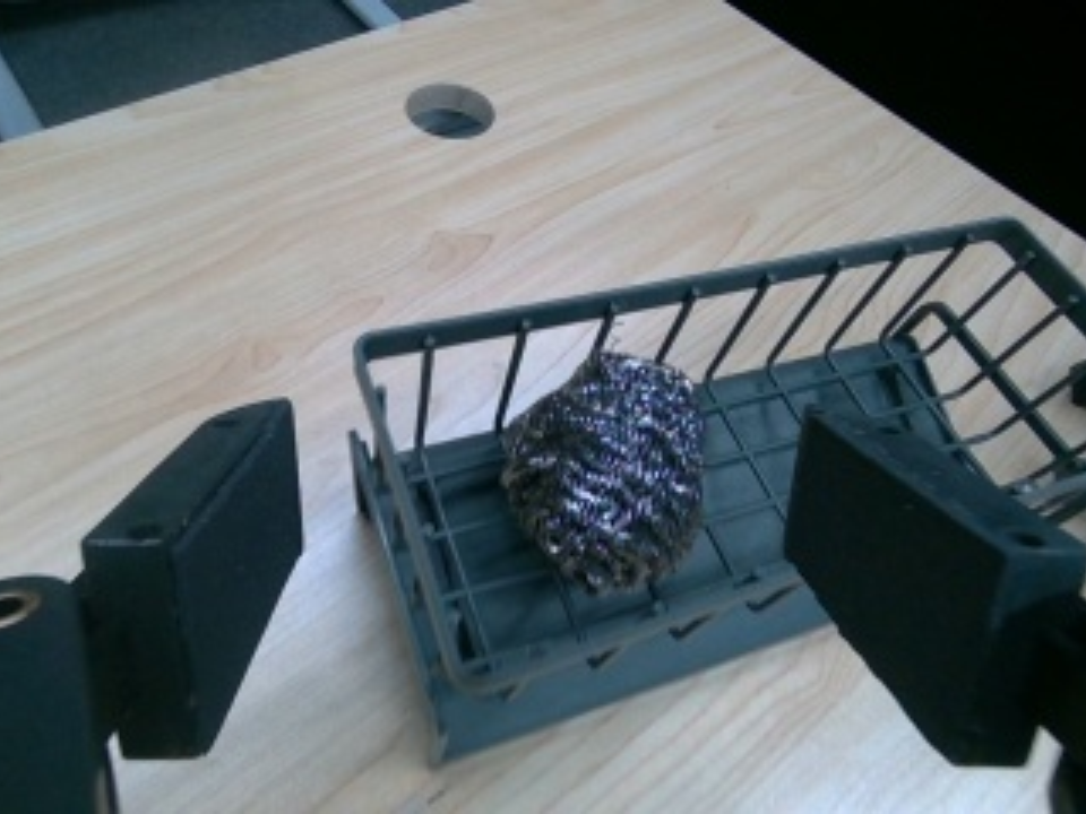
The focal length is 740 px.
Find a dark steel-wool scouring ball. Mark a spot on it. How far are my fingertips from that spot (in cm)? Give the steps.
Where the fingertips would meet: pixel (538, 456), depth: about 11.4 cm
Dark steel-wool scouring ball: pixel (609, 439), depth: about 18.4 cm
Ahead = object depth - fingertip depth = 18.4 - 11.4 = 7.0 cm
Right of the fingertips: about 2.4 cm
Down from the fingertips: about 0.0 cm
Total distance = sqrt(ahead^2 + right^2 + down^2) = sqrt(7.0^2 + 2.4^2 + 0.0^2) = 7.4 cm
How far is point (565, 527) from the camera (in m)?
0.185
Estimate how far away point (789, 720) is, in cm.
25.0
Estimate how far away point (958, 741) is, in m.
0.071
